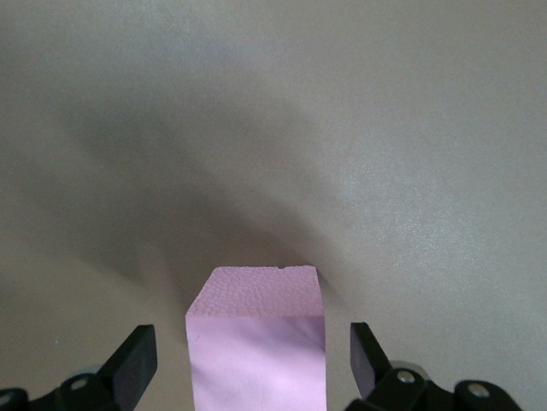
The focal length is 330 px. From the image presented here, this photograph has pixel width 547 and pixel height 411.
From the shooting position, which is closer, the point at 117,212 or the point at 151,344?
the point at 151,344

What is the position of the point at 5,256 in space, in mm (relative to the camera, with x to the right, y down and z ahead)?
(-166, 31, 202)

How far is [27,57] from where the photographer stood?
0.182m

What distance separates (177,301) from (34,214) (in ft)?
0.329

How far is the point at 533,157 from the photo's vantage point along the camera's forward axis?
7.00 inches

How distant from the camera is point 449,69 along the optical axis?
173mm

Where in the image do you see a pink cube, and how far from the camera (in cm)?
(257,343), 13.8 cm

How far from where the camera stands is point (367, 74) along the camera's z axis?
0.175 metres

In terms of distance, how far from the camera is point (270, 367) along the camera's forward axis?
13.8 cm

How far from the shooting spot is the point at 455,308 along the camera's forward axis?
19.3 centimetres

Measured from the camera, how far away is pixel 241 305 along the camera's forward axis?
0.482ft

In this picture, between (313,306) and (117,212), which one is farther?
(117,212)

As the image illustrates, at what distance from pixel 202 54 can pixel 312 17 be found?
6.1cm

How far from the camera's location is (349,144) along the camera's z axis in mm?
181

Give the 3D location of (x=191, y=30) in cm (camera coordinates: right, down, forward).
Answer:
(-4.5, -9.4, 17.6)

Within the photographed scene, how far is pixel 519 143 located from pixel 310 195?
0.380ft

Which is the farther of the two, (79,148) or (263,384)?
(79,148)

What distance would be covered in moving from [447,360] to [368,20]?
200 mm
